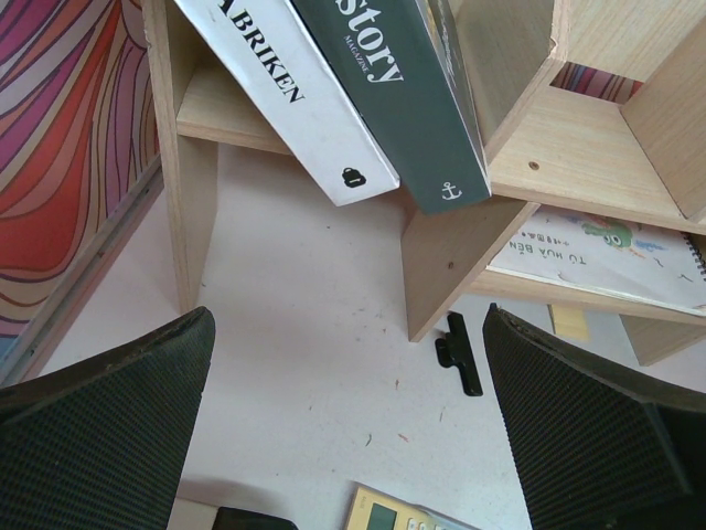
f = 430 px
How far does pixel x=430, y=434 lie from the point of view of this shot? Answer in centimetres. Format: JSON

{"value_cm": 43.9}

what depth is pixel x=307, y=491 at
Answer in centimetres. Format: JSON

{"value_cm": 38.0}

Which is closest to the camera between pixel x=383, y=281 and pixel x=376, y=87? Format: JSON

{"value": "pixel x=376, y=87"}

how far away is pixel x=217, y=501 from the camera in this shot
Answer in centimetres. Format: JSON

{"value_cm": 35.9}

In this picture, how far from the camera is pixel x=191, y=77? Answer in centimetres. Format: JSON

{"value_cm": 27.0}

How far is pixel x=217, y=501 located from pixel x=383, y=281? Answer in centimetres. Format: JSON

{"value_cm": 29.2}

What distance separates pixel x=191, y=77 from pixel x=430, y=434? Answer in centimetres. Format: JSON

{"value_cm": 38.1}

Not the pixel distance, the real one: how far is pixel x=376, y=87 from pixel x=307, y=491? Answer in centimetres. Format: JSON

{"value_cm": 34.3}

